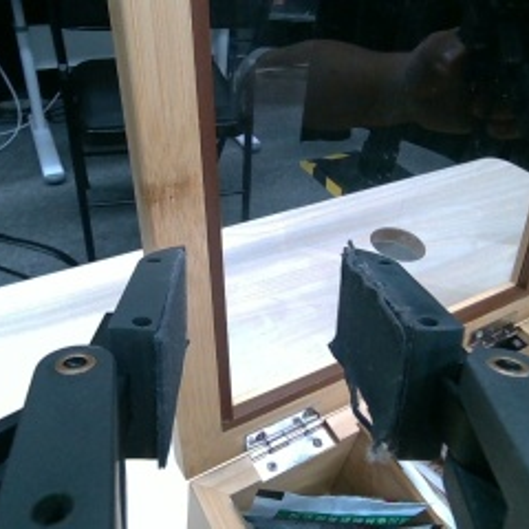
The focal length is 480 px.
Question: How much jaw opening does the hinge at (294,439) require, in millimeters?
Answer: ~18 mm

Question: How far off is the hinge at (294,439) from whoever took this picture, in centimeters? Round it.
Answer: ~21 cm

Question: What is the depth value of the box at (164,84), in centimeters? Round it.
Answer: ~13 cm

